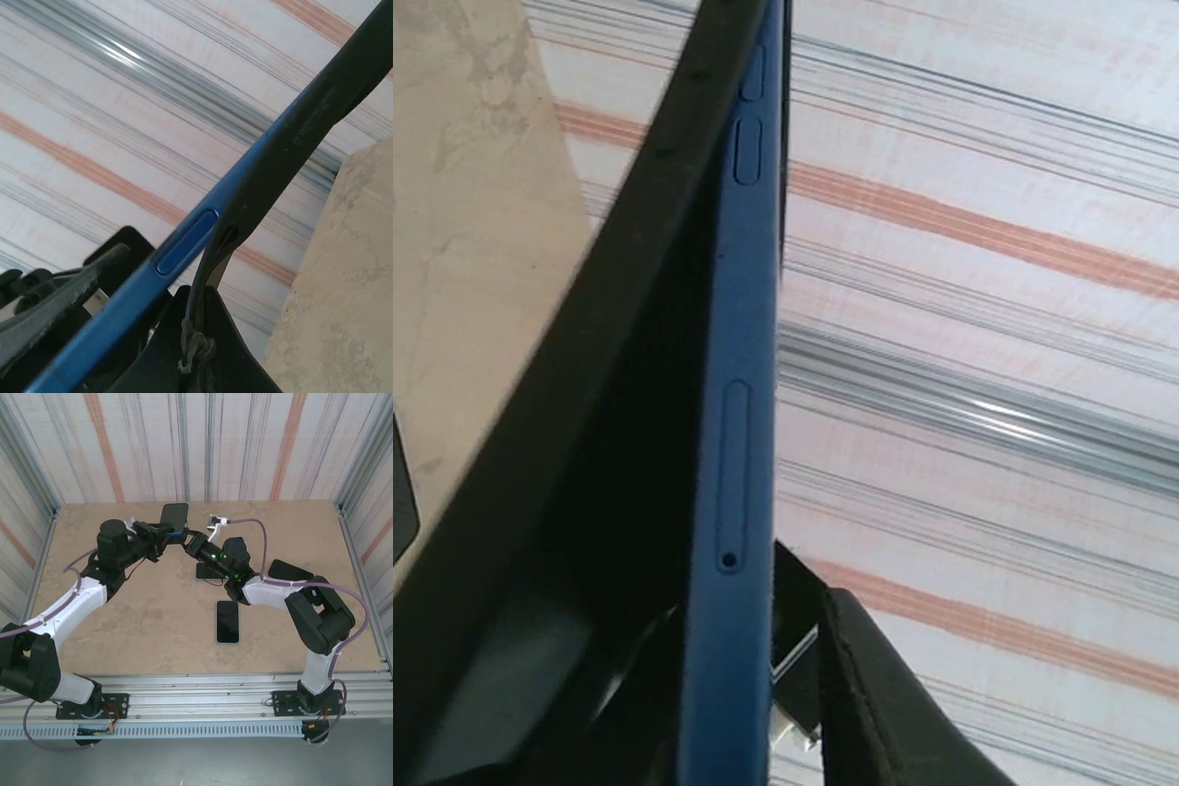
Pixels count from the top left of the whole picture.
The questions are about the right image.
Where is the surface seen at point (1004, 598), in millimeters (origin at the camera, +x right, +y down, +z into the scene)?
(254, 240, 785)

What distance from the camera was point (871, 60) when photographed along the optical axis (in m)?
0.459

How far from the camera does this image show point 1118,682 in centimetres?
76.4

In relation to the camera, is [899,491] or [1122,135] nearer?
[1122,135]

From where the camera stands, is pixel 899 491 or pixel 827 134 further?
pixel 899 491

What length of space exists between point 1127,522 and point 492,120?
2.666 feet

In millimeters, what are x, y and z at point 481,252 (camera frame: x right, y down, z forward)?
(-247, -114, 527)

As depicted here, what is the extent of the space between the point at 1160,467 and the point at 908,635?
1.256 ft

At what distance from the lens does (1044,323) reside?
0.678 m

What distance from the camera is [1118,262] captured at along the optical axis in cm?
57.1

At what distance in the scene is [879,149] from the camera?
1.743 ft

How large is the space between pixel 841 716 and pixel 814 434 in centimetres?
75.9

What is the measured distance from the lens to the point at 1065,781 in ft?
2.371

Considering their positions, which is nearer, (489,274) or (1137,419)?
(489,274)

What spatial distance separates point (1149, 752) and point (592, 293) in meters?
0.885

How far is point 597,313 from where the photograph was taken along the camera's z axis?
0.077 m

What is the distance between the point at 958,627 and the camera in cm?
76.9
